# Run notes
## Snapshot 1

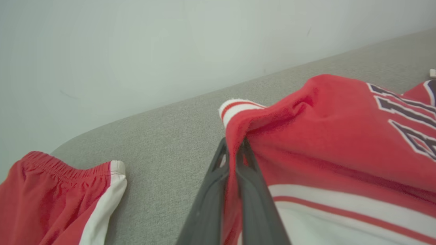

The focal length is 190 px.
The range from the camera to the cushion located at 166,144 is 10 inches.
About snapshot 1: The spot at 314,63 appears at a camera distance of 14 inches.
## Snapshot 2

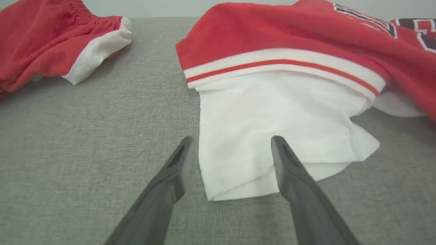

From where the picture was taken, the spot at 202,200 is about 5 inches away.
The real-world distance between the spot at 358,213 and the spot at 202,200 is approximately 4 inches.
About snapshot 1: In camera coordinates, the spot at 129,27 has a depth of 16 inches.
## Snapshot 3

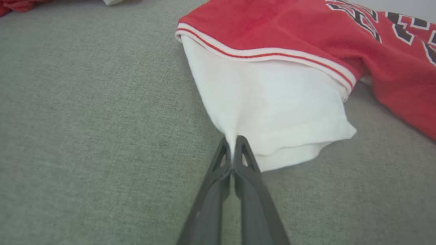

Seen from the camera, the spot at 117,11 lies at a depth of 9 inches.
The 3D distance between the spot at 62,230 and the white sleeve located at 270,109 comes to 6 inches.
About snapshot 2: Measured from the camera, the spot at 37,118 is 7 inches away.
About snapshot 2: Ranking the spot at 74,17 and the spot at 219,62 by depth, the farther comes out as the spot at 74,17.
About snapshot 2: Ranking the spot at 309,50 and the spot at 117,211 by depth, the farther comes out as the spot at 309,50.
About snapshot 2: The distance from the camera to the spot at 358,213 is 4 inches.
